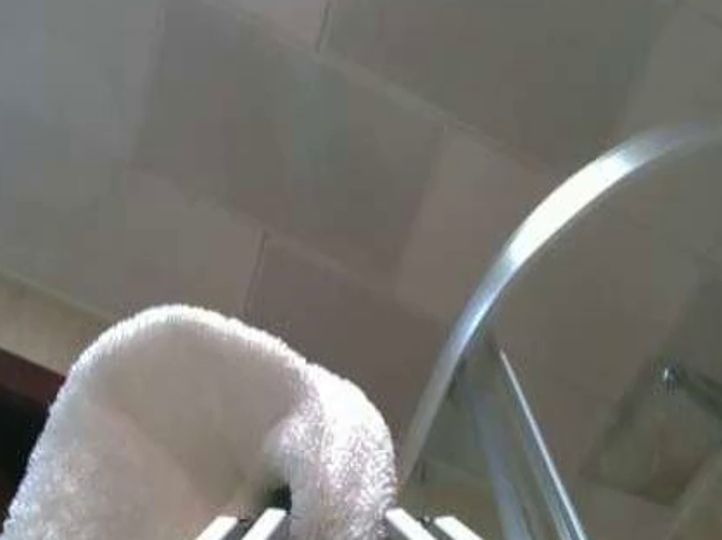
**Question:** What's the depth to the spot at <532, 352>? Answer in a sentence.
**Answer:** From the look of it, the spot at <532, 352> is 1.30m from the camera.

**Question:** Give me the range from the camera to the spot at <391, 351>. Answer in a sentence.
**Answer:** The distance from the camera to the spot at <391, 351> is 1.30m.

**Question:** Range to the spot at <246, 242>? Answer in a sentence.
**Answer:** From the look of it, the spot at <246, 242> is 1.22m from the camera.

**Question:** Measure how far the spot at <643, 394> and the spot at <391, 351> are from each other. Answer in a sentence.
**Answer:** A straight line from the spot at <643, 394> to the spot at <391, 351> would be 0.57m long.

**Question:** Depth to the spot at <449, 137>, please. Answer in a sentence.
**Answer:** From where the picture was taken, the spot at <449, 137> is about 1.18m away.

